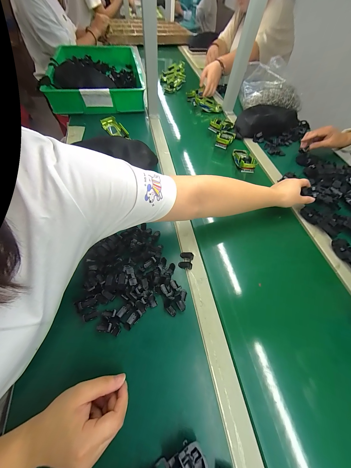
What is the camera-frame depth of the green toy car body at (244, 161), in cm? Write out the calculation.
Opposite edges: (233, 150), (254, 171)
True size across the view: about 9.9 cm
Size in pixels = sqrt((254 - 233)^2 + (171 - 150)^2) = 30 px
Focal length: about 170 px
Distance from the camera = focal length * true size / size in pixels = 170 * 9.9 / 30 = 56.1 cm
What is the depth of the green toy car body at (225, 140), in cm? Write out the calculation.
Opposite edges: (216, 135), (234, 139)
True size across the view: about 6.8 cm
Size in pixels = sqrt((234 - 216)^2 + (139 - 135)^2) = 18 px
Distance from the camera = focal length * true size / size in pixels = 170 * 6.8 / 18 = 64.2 cm
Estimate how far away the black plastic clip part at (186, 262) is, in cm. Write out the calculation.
Opposite edges: (185, 252), (185, 269)
True size across the view: about 3.9 cm
Size in pixels = 269 - 252 = 17 px
Distance from the camera = focal length * true size / size in pixels = 170 * 3.9 / 17 = 39.0 cm
